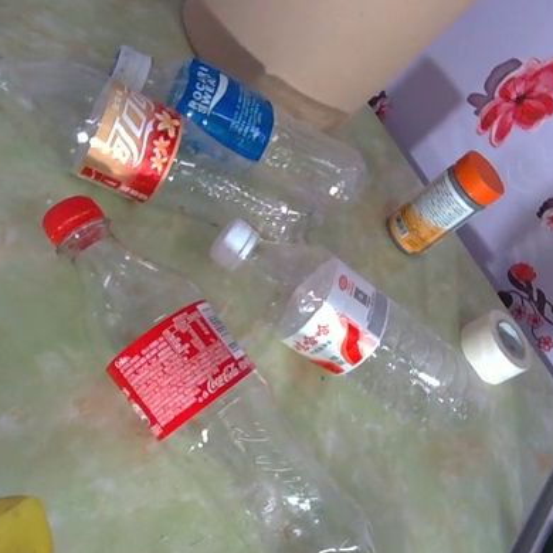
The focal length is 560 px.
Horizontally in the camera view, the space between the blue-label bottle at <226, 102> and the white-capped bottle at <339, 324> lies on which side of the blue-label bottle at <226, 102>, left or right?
right
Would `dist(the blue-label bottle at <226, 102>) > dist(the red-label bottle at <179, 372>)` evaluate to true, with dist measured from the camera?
yes
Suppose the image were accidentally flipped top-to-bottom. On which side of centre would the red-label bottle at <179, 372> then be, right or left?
left
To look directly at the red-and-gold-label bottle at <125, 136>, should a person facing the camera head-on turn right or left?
right
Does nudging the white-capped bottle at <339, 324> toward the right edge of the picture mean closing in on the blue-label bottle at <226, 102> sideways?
no
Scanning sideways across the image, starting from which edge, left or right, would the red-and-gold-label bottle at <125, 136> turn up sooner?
left
